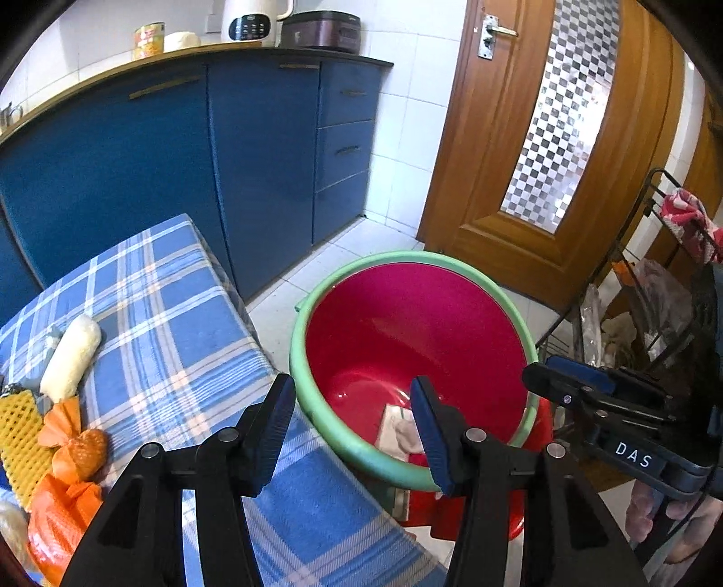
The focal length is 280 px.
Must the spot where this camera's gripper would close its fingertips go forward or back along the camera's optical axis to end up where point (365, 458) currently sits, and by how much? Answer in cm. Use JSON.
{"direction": "forward", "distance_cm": 2.6}

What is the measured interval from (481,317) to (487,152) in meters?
0.770

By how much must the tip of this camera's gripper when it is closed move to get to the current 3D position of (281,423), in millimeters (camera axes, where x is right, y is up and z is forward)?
(-28, -9, -33)

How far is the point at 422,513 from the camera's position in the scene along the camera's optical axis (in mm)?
325

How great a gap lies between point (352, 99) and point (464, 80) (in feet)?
1.298

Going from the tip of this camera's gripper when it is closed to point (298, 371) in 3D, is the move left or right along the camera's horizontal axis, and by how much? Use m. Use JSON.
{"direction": "left", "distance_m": 0.040}

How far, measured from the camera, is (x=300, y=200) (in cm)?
87.2

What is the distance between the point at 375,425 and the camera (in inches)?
15.99

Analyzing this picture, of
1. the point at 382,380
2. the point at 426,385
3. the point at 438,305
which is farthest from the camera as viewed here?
the point at 382,380

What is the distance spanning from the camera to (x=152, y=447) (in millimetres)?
61

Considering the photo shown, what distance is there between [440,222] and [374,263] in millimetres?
852

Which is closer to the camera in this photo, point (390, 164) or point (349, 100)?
point (349, 100)

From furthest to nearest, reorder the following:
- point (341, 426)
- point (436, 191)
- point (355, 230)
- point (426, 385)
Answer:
point (355, 230) > point (436, 191) > point (341, 426) > point (426, 385)

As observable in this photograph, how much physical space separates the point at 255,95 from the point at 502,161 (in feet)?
2.615

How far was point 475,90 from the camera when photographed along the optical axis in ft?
2.064

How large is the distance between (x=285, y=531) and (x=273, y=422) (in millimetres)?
87

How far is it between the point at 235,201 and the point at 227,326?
563 millimetres

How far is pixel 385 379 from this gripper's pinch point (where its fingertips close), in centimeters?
33.5

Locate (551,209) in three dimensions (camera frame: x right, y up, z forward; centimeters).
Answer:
(73.1, 36.9, 79.8)

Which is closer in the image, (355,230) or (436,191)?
(436,191)

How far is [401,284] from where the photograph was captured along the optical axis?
32.9 centimetres

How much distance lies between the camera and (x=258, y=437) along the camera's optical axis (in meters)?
0.076

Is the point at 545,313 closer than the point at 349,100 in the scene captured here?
No

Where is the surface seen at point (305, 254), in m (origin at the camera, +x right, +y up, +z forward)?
(-0.197, 0.215, 1.072)

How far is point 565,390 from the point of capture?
119mm

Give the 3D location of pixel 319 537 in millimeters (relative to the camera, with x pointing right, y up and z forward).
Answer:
(-20, -126, 114)

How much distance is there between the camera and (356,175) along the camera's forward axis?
3.567 ft
